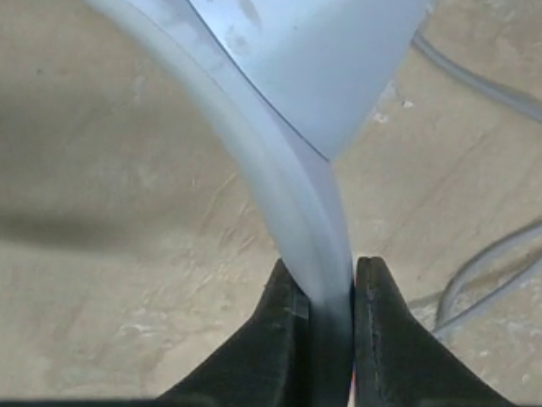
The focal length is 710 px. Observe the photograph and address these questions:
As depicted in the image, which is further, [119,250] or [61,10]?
[119,250]

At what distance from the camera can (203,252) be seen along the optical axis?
0.287m

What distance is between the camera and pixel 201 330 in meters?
0.299

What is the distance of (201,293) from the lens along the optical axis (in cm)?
29.3

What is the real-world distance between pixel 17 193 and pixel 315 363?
0.210 metres

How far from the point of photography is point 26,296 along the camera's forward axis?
0.287 metres

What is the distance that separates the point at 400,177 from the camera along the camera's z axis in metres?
0.284

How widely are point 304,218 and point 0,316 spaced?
0.210 m

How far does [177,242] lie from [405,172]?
9.5 centimetres

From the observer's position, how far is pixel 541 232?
0.295 metres

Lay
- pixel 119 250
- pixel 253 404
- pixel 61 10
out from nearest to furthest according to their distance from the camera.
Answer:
1. pixel 253 404
2. pixel 61 10
3. pixel 119 250

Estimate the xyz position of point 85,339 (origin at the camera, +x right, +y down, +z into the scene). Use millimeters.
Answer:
(-74, 55, 295)

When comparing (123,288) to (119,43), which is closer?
(119,43)

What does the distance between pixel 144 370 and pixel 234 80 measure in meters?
0.221

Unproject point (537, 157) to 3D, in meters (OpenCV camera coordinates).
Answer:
(0.112, -0.019, 0.287)

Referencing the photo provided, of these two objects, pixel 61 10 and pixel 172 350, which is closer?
pixel 61 10

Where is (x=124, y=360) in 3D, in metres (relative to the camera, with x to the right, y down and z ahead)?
(-0.059, 0.065, 0.300)

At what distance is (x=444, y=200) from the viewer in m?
0.289

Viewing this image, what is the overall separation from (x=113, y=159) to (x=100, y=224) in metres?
0.027

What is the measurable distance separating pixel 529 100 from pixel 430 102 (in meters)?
0.042

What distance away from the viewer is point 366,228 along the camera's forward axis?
29.0 cm

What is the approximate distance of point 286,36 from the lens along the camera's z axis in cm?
10.5

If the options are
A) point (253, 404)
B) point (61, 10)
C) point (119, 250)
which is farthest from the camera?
point (119, 250)
